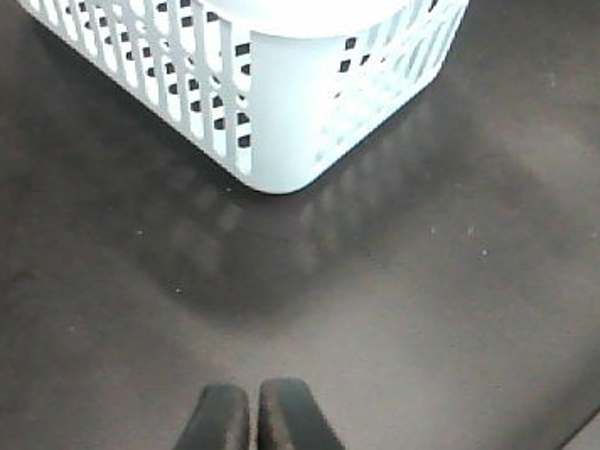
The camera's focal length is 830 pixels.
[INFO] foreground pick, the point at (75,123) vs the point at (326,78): The point at (326,78).
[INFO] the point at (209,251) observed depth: 41.0 cm.
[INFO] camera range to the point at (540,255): 42.6 cm.
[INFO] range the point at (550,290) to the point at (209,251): 16.7 cm.
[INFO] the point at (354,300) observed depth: 40.2 cm.
